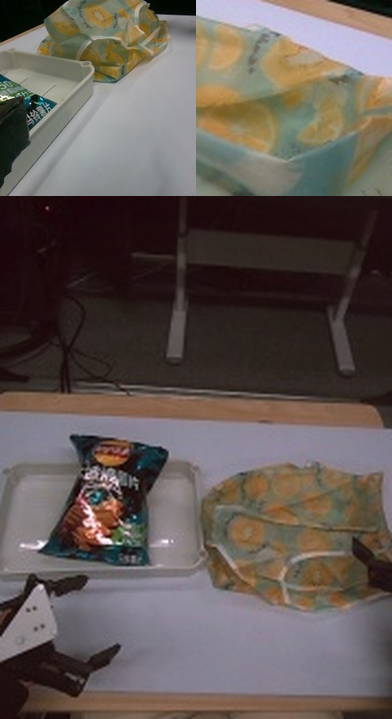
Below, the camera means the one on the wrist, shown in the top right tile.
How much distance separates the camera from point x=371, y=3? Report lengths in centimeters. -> 195.7 cm
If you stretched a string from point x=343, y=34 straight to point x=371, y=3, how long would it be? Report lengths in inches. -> 63.3 in
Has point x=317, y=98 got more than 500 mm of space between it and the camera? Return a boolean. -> false
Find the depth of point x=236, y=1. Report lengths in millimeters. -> 422 mm
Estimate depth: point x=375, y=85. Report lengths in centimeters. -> 23.1 cm
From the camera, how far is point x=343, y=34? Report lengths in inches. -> 16.2 in
